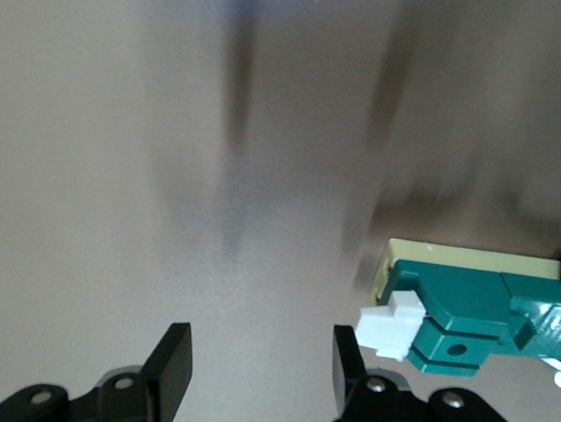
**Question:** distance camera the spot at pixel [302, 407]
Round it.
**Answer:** 30 centimeters

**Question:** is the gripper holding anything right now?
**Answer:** no, there's nothing between its fingers.

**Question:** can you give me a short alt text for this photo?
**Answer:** view from a robot gripper with open black fingers above a shiny grey surface.

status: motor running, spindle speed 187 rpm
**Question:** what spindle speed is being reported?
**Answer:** the spindle speed is 187 rpm.

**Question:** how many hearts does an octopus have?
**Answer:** three hearts

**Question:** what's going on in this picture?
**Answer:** two black gripper fingers reach in from the bottom over a plain grey surface, with a teal, cream and white plastic-looking object off to the right.

